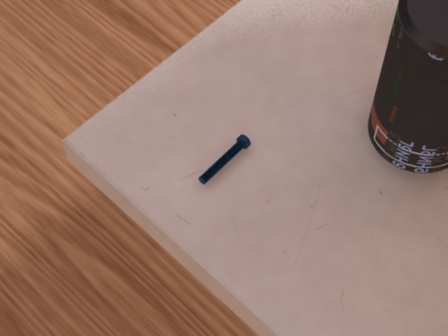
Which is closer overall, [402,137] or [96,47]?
[402,137]

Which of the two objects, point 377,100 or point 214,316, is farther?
point 214,316

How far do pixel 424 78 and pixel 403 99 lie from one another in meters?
0.028

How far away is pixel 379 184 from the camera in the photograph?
546mm

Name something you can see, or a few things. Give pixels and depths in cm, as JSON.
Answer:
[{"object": "bolt", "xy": [225, 158], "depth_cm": 54.8}]

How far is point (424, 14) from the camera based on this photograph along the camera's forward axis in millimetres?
459

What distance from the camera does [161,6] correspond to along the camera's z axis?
4.800 ft

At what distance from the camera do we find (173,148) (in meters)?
0.560

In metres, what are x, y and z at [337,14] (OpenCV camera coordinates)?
(0.082, -0.110, 0.619)

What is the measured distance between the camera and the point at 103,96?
53.79 inches

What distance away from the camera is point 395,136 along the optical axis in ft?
1.723

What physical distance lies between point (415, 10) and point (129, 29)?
1.021 metres

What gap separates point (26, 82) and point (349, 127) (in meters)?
0.910

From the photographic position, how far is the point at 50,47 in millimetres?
1417

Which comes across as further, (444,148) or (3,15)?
(3,15)

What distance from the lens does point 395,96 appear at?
1.641 feet

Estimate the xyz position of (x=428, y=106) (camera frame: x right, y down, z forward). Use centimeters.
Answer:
(11.5, -3.5, 48.6)

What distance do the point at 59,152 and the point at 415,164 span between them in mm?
857
